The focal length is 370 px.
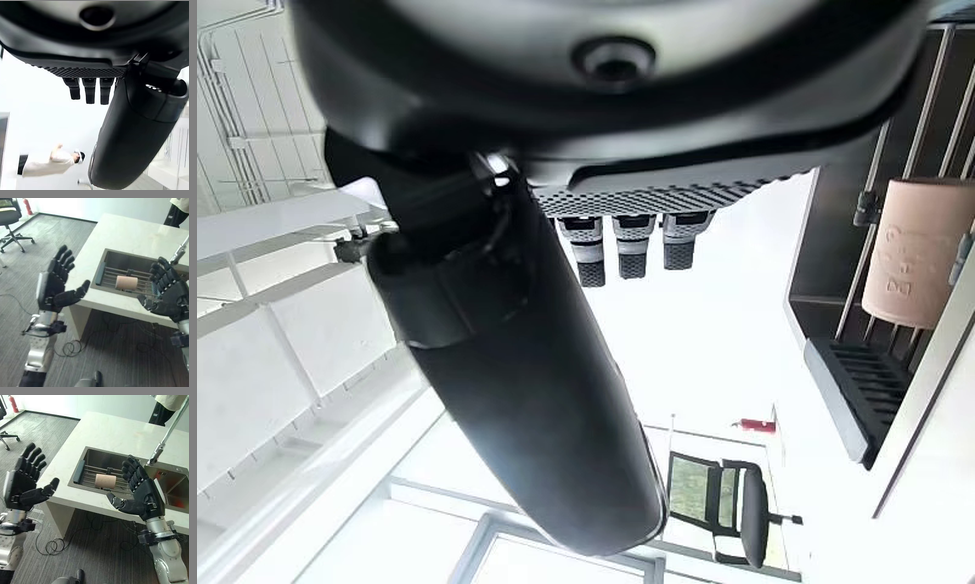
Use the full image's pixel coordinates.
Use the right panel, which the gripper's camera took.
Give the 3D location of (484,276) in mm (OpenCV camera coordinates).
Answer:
(-16, -5, 59)

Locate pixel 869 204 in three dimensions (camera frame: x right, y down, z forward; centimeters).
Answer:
(27.8, -10.0, 35.8)

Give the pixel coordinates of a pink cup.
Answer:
(924, 248)

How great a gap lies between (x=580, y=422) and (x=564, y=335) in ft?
0.064

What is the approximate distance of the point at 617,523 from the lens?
0.089 meters

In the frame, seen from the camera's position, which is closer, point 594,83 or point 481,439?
point 594,83

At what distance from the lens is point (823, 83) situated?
4.6 cm

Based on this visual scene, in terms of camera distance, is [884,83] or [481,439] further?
[481,439]

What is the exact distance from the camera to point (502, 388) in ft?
0.226

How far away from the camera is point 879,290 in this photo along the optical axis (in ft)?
0.925

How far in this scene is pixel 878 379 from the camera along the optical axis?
1.246 ft

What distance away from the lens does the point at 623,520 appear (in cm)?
8.9

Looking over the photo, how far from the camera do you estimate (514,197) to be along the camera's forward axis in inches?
2.39

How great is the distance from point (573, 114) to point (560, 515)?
8.4 centimetres

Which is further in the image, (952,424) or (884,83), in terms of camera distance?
(952,424)

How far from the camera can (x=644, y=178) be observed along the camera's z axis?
6.4 cm

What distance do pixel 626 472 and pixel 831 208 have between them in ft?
1.791

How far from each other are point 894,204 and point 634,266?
21.8 cm
